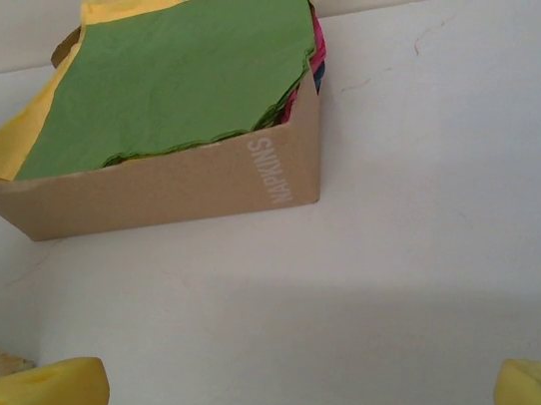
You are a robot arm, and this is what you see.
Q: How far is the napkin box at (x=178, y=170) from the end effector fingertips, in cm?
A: 15.2 cm
